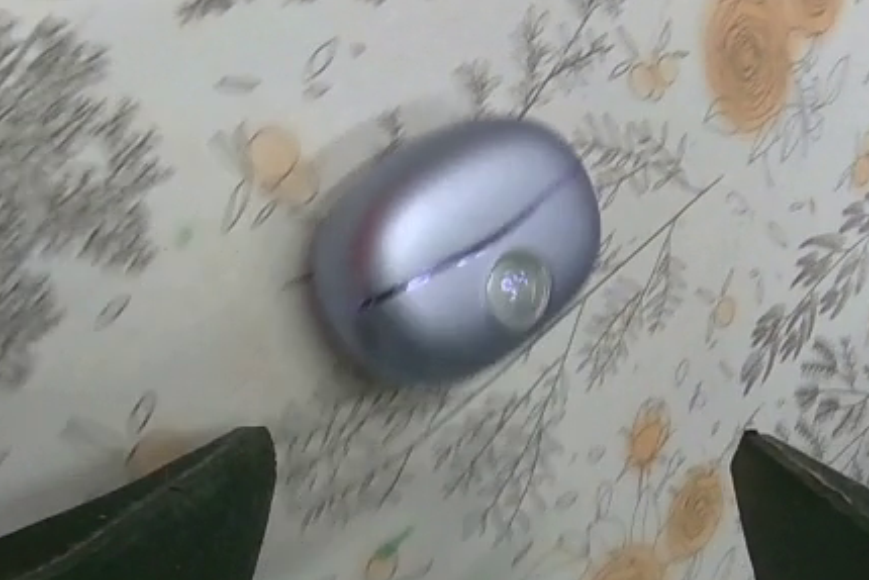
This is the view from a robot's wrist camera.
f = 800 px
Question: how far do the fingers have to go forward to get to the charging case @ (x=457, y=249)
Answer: 2.9 centimeters forward.

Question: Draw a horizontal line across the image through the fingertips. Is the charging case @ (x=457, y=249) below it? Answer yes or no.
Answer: No.

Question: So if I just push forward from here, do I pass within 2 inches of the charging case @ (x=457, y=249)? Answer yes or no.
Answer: yes

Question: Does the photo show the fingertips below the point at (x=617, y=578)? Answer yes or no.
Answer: No.

